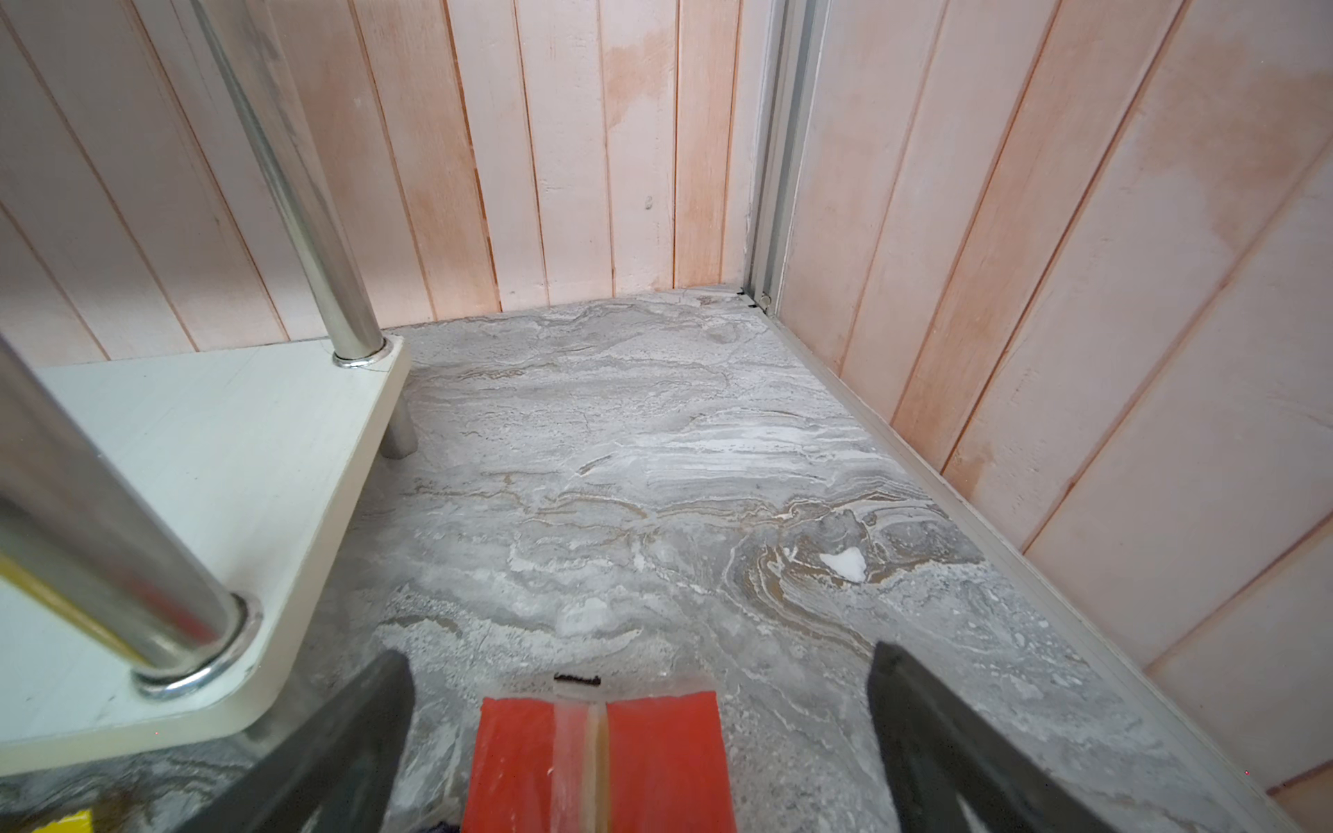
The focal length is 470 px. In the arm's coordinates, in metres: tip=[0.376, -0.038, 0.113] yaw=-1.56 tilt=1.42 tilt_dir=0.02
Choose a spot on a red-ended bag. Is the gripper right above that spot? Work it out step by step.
Red-ended bag: at (600, 765)
Where the gripper would land: (653, 825)
Offset right in the image ≈ -0.018 m
Offset up in the image ≈ 0.015 m
Image right, in the arm's axes = (cos(yaw), sin(yaw)) = (cos(-1.56), sin(-1.56)) = (0.011, -1.000)
Image up, in the arm's axes = (-sin(yaw), cos(yaw)) = (1.000, 0.011)
Move = offset right × image right + offset up × image up = -0.018 × (0.011, -1.000) + 0.015 × (1.000, 0.011) = (0.015, 0.018) m
Goal = tip + move = (0.376, -0.038) + (0.015, 0.018) = (0.391, -0.020) m
Length of the move = √(0.015² + 0.018²) = 0.023 m
Lined up (within 0.02 m)? 0.023 ≥ 0.02, so no
